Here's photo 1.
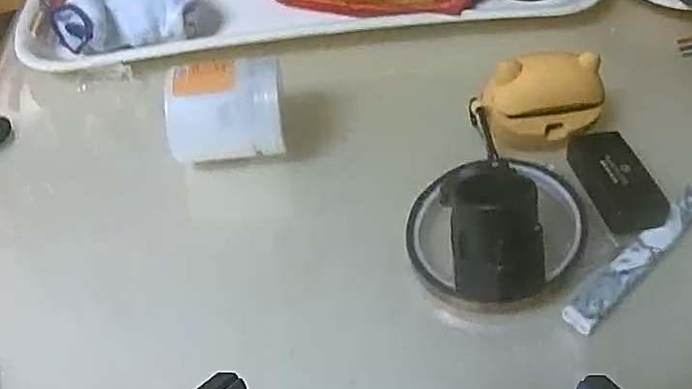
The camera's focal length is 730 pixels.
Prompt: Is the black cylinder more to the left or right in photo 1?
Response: right

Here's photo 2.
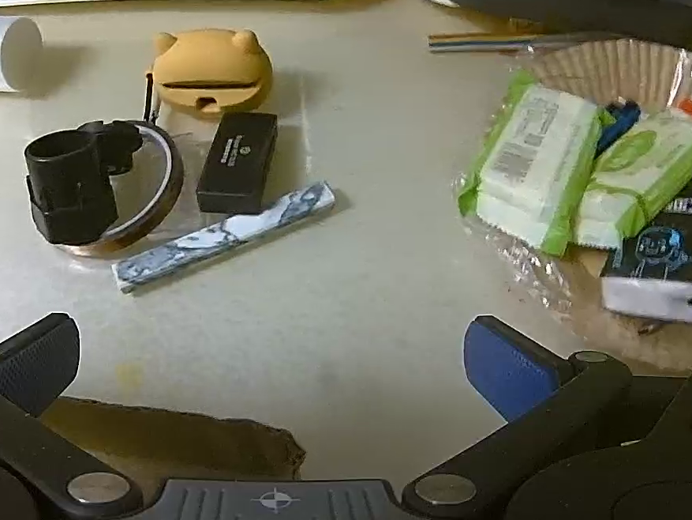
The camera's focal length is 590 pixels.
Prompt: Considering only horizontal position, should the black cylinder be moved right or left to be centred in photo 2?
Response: right

